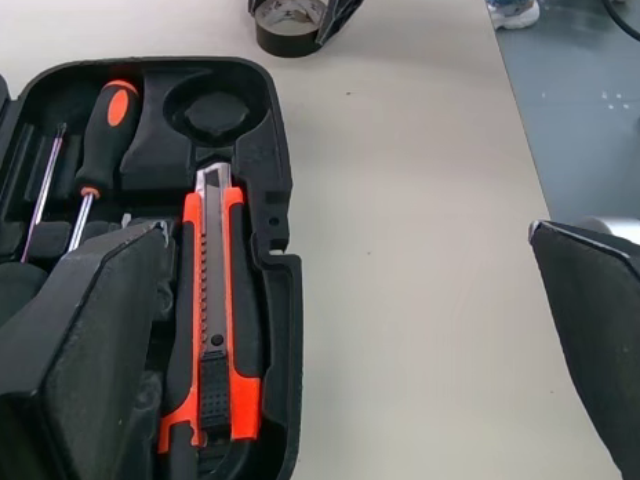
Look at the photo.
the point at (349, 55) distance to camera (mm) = 365
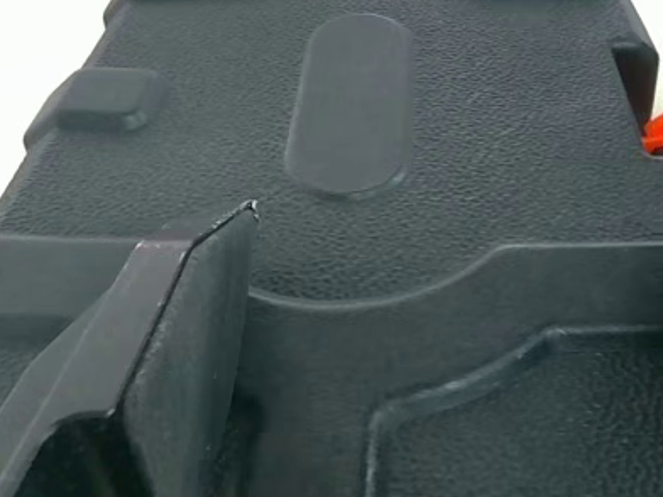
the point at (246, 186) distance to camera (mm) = 123
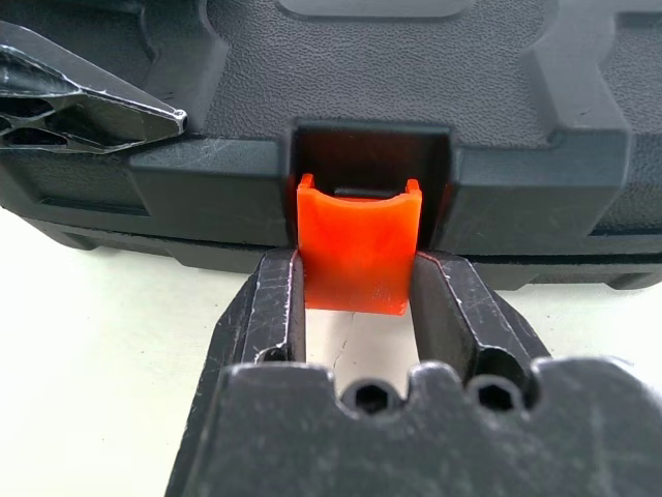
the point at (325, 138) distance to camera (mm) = 93
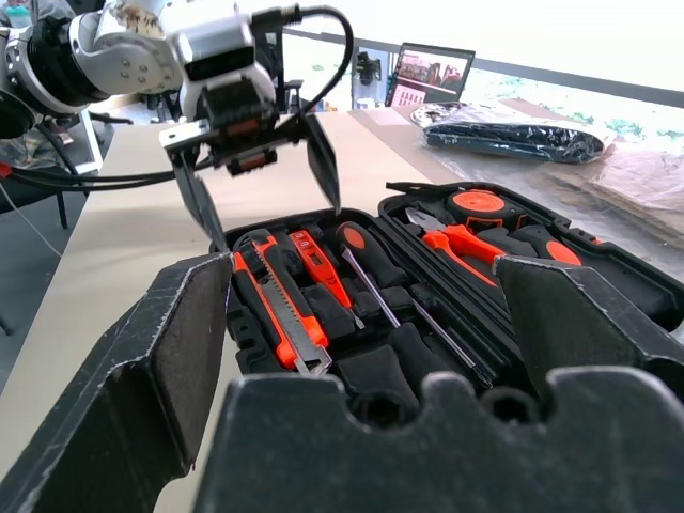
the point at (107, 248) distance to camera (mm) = 376
